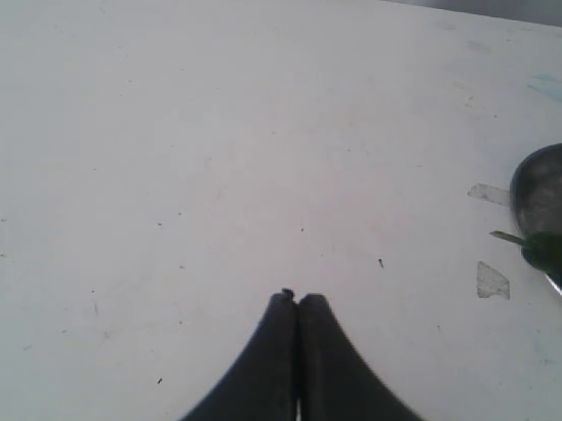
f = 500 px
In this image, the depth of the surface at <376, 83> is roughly 53cm.
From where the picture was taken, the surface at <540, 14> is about 72cm away.
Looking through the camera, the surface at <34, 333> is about 27cm away.
